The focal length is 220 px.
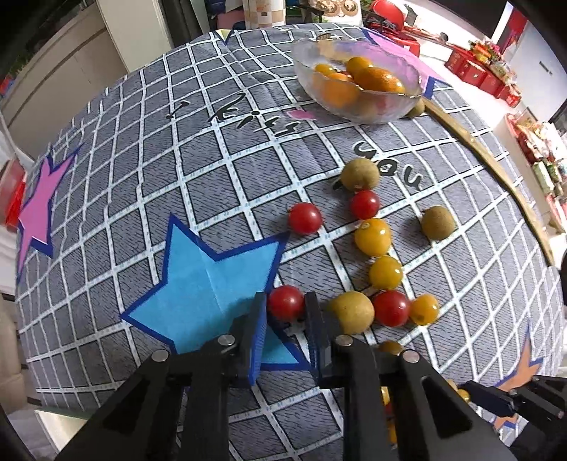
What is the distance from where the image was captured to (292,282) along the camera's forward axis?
0.429ft

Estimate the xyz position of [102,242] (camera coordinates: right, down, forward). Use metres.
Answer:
(-0.155, 0.001, 0.137)

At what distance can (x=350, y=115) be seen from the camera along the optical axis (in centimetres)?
15.2

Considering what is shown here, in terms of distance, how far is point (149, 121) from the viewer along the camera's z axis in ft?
0.581

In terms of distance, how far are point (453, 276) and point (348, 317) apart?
0.329 feet

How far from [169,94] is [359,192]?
24.2cm

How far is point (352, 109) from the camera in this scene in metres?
0.143

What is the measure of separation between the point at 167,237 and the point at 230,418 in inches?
5.15

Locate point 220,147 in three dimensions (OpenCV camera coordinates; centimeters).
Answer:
(-5.2, -7.6, 15.9)

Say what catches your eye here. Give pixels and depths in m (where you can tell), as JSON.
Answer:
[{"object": "glass bowl", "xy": [358, 82]}, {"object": "blue star", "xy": [212, 290], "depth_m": 0.129}, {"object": "red cherry tomato", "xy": [285, 304], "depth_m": 0.110}, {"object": "grey checked tablecloth", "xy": [149, 177], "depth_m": 0.154}, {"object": "longan", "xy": [351, 312], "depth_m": 0.104}]

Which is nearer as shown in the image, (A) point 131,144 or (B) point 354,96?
(B) point 354,96

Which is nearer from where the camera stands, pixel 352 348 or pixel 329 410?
pixel 352 348

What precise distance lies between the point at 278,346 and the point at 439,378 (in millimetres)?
91

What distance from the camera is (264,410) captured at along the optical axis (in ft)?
0.348

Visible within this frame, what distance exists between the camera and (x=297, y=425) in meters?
0.103

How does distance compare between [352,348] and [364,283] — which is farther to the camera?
[364,283]

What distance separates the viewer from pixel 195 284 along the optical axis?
0.425 feet

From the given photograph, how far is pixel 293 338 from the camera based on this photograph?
0.121 metres
